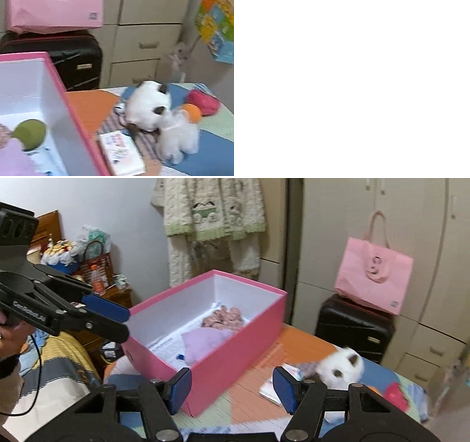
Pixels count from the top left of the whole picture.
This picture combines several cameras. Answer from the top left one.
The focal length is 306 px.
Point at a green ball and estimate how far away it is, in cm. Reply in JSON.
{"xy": [30, 132], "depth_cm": 39.8}
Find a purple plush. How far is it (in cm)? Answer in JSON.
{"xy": [7, 175], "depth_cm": 30.0}
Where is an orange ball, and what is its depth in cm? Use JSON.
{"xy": [193, 112], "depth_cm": 51.1}
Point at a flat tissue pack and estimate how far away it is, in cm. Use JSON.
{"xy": [122, 154], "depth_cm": 41.2}
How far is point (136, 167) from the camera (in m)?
0.401
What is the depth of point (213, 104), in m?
0.555
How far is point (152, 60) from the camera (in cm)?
145.0
